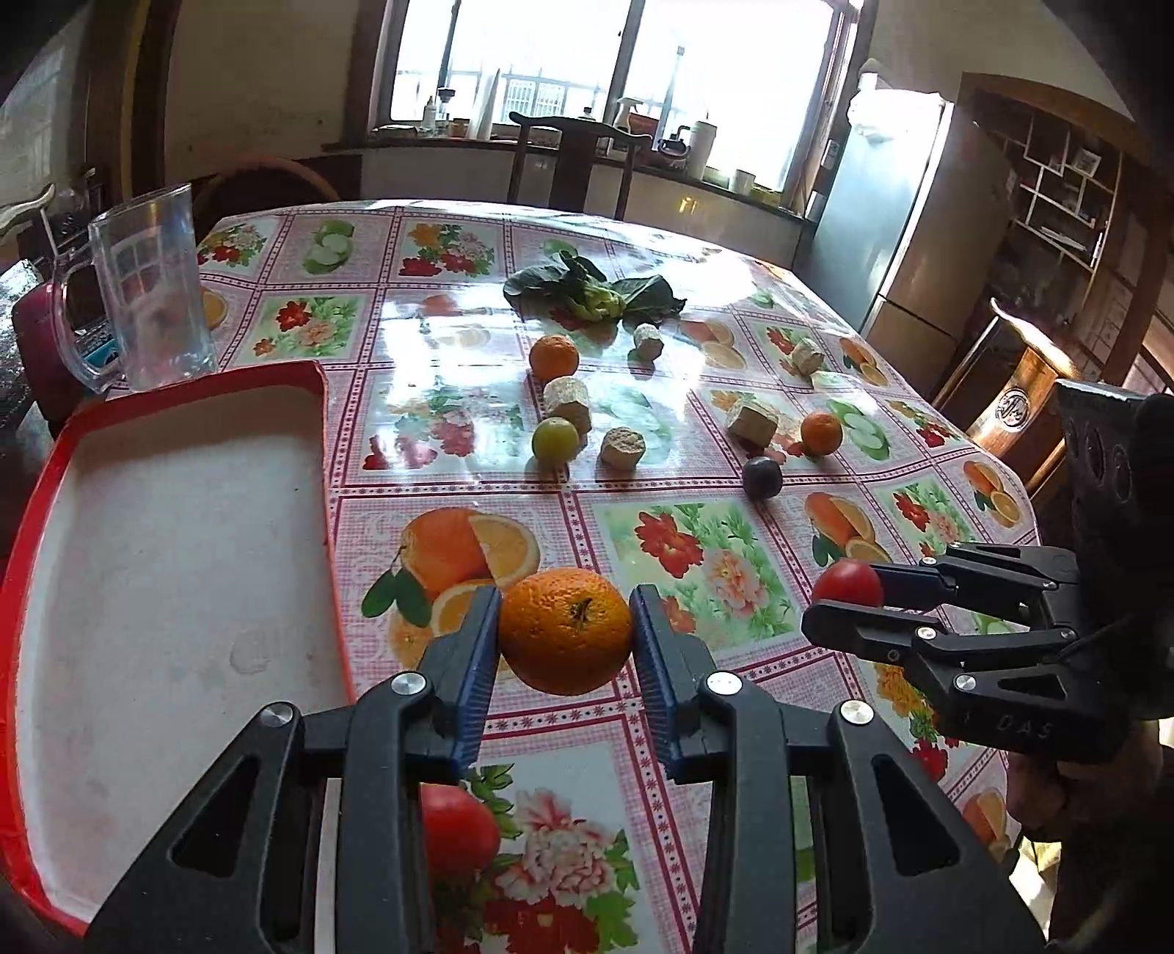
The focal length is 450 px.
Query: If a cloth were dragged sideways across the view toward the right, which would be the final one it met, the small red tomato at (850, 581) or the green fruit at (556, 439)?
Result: the small red tomato
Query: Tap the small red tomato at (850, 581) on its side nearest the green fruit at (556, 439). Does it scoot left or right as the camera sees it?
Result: right
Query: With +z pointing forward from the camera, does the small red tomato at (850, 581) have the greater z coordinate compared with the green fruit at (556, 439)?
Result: no
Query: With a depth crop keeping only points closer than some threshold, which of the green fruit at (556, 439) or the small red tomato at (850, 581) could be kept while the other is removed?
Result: the small red tomato
